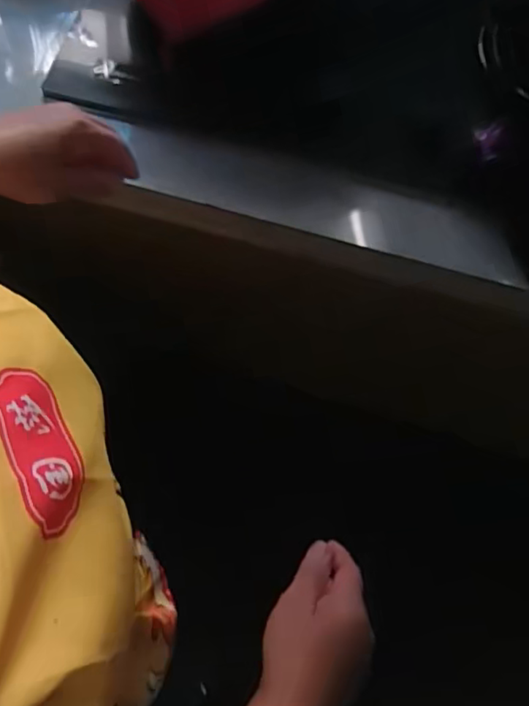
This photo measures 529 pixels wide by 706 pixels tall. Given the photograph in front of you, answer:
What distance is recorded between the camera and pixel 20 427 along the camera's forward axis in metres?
0.269

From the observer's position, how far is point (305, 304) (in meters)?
0.673

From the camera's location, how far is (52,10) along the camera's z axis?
0.756m

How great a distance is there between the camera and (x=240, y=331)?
27.33 inches

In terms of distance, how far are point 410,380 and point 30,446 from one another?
622 mm

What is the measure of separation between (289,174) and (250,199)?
0.174 feet

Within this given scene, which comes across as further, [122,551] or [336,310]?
[336,310]

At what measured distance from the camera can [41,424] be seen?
0.282 meters

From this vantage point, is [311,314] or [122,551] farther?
[311,314]

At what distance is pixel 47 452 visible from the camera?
0.896ft

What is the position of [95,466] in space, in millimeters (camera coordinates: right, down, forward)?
(-89, 59, 302)

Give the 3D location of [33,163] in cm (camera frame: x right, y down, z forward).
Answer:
(-16.2, -13.4, 37.8)

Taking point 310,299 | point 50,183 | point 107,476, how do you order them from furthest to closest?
point 310,299
point 50,183
point 107,476

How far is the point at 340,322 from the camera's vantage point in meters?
0.687

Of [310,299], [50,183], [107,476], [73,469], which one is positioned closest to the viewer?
[73,469]

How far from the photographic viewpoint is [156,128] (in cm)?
64.0

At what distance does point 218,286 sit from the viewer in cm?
65.2

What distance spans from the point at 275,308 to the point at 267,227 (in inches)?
4.02

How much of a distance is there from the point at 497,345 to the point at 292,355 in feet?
0.743

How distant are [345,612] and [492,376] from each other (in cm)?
42.4

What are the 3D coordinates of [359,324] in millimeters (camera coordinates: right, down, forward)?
(104, -36, 686)

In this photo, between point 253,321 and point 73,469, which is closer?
point 73,469

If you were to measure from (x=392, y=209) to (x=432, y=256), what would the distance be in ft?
0.210
